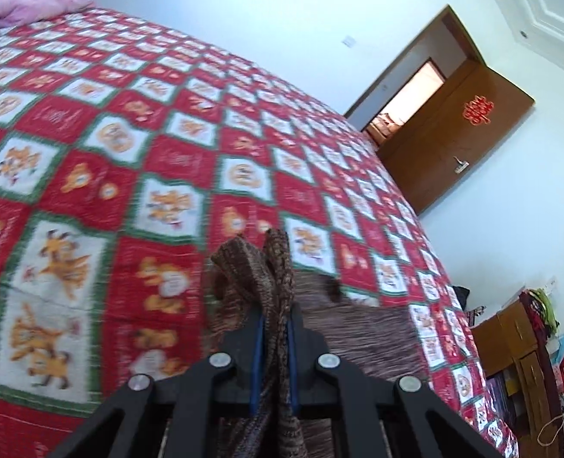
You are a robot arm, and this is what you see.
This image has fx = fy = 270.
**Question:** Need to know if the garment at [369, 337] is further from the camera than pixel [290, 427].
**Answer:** yep

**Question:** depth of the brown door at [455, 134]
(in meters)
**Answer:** Close to 1.925 m.

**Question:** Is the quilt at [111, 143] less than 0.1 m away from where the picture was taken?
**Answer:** nope

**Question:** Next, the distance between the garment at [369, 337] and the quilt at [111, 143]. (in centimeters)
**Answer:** Roughly 37.6 cm in a straight line.

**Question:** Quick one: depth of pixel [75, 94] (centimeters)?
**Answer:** About 24.7 cm.

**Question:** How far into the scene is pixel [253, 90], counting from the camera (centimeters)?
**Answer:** About 65.4 cm from the camera.

